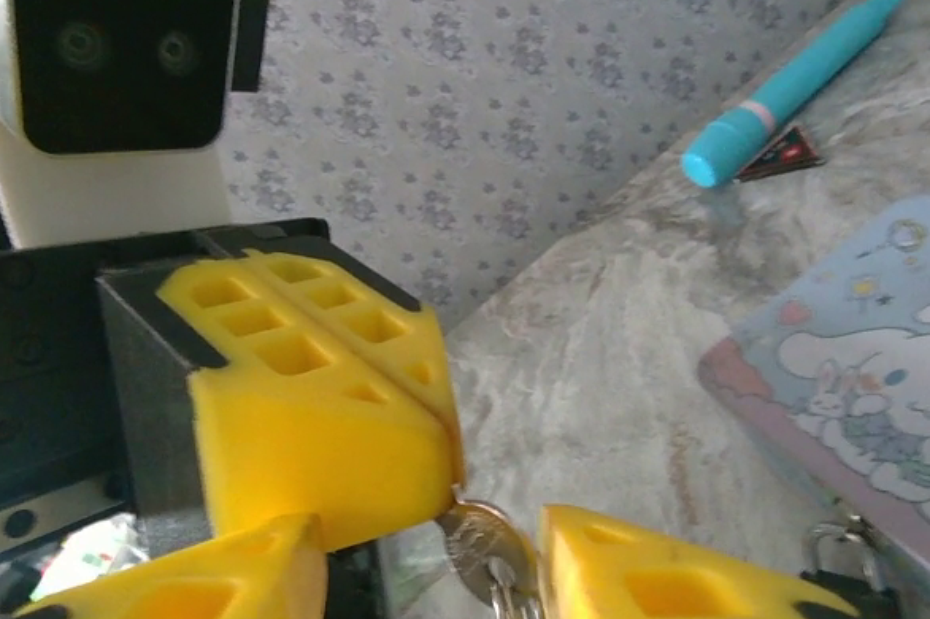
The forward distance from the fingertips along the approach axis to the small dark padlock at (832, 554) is 4.9 in.
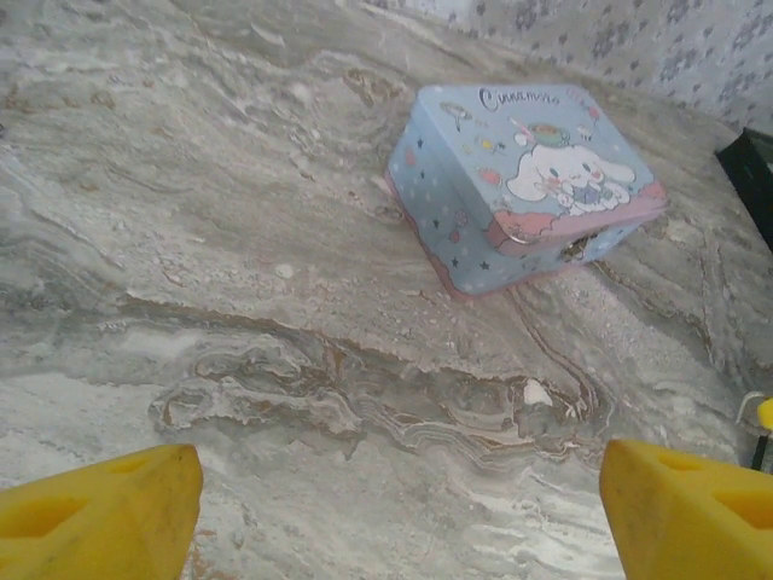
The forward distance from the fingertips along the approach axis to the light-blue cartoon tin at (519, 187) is 8.8 in.
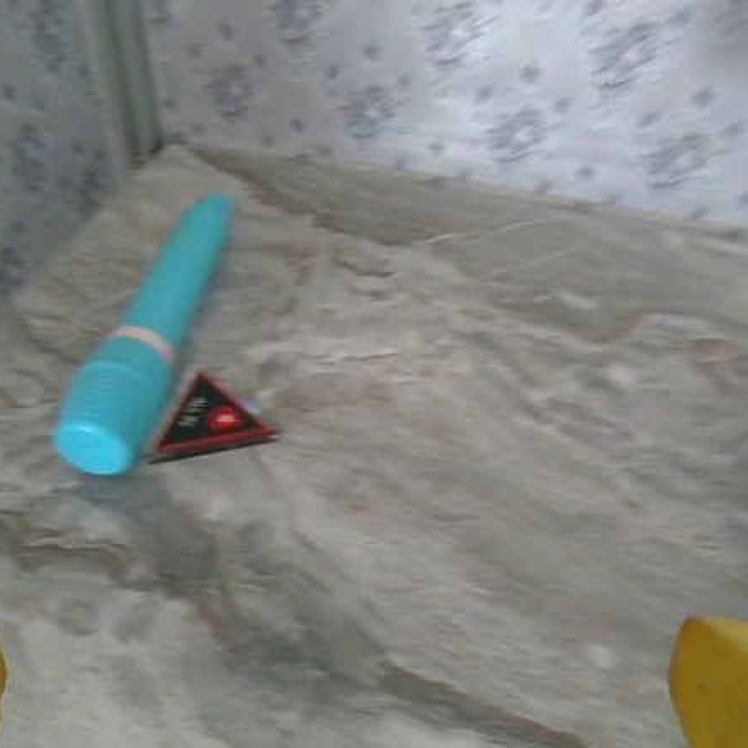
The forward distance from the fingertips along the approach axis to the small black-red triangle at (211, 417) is 9.3 in.
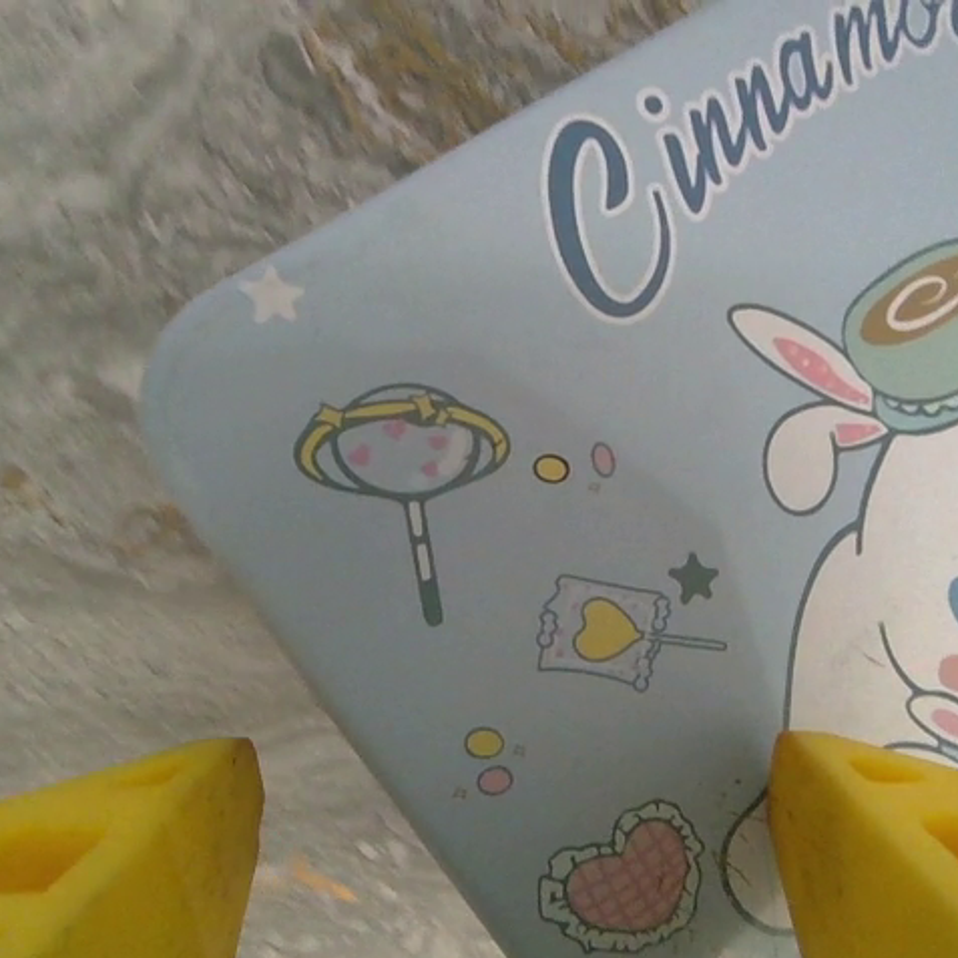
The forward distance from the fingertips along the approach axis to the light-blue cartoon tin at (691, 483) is 0.8 in.
